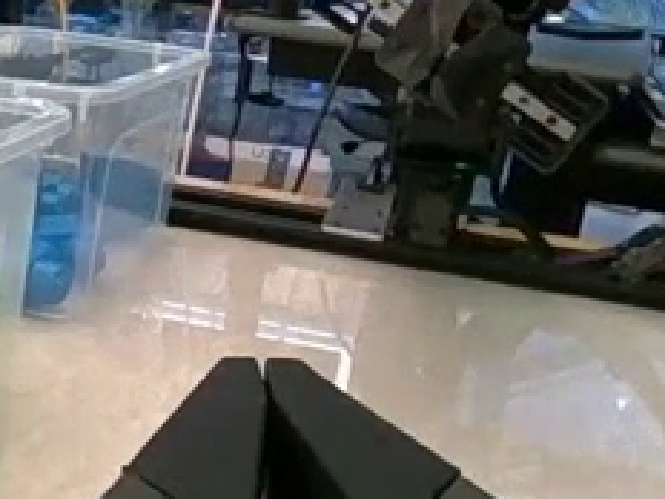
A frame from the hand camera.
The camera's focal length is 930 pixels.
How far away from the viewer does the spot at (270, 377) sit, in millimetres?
Around 100 millimetres.
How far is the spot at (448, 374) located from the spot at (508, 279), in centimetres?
Around 19.0 centimetres.
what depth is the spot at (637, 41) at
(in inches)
Around 52.0 inches.
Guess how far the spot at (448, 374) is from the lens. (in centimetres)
Around 58.4 centimetres.
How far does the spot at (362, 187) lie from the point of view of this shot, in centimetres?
Around 88.0 centimetres.
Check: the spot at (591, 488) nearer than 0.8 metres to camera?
Yes.
